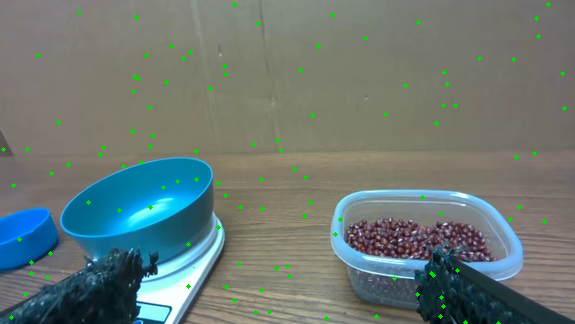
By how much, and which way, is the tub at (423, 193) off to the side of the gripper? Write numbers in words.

One hundred fifty-four millimetres right.

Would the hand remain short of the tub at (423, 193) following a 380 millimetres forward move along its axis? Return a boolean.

False

